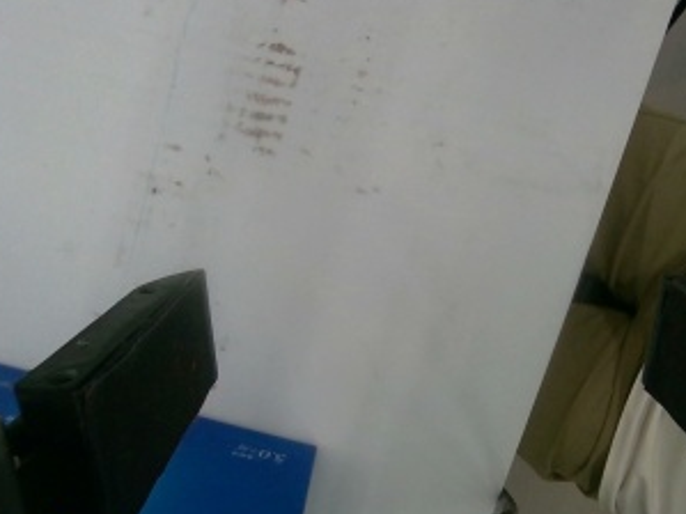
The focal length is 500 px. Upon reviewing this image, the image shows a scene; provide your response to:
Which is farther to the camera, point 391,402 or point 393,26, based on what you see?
point 391,402

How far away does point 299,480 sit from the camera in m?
0.307

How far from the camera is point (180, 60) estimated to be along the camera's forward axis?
0.328 m

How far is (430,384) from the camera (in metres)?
0.341

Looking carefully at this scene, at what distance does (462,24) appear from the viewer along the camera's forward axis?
1.042ft

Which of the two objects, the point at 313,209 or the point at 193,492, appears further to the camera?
the point at 313,209

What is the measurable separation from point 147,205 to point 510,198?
0.240 metres

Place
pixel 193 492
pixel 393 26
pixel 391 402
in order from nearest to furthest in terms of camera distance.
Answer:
pixel 193 492
pixel 393 26
pixel 391 402

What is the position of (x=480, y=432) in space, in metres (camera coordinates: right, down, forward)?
(0.097, 0.124, 0.343)

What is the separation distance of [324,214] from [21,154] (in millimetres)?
202

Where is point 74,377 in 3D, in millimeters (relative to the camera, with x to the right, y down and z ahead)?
(-33, 15, 64)

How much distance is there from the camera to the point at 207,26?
325mm

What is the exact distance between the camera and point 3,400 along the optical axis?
0.310m

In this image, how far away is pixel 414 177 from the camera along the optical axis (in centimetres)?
32.8

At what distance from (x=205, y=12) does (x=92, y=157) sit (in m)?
0.119

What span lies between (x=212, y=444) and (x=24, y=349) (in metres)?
0.148

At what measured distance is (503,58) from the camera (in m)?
0.318

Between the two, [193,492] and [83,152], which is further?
[83,152]

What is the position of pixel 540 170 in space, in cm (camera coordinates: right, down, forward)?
(13.2, -5.7, 32.4)

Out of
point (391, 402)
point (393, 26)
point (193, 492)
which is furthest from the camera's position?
point (391, 402)

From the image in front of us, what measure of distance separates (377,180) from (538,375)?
6.87 inches

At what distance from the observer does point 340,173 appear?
0.330 metres

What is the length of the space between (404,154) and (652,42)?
179 mm
